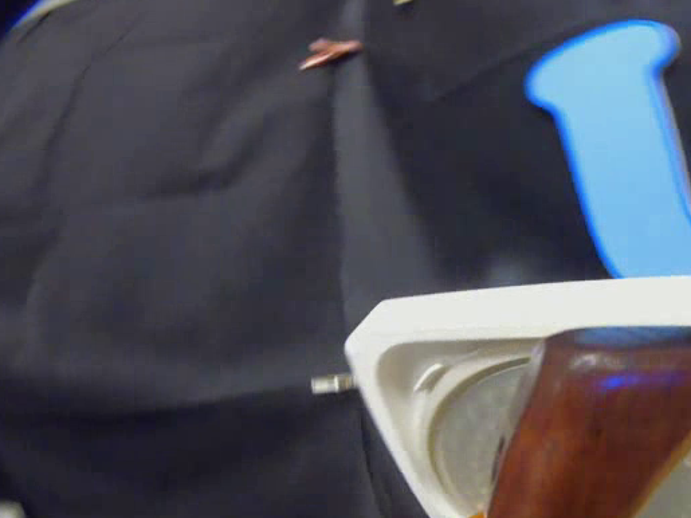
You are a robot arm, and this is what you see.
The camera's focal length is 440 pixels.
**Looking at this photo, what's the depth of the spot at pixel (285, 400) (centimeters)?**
~67.0 cm

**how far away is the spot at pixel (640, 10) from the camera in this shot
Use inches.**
~9.5 in

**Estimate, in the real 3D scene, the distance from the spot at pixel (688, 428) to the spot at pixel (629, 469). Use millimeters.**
~12 mm

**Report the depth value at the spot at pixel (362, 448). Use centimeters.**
~68.0 cm

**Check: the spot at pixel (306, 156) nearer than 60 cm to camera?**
No

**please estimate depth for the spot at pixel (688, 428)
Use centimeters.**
~4.5 cm

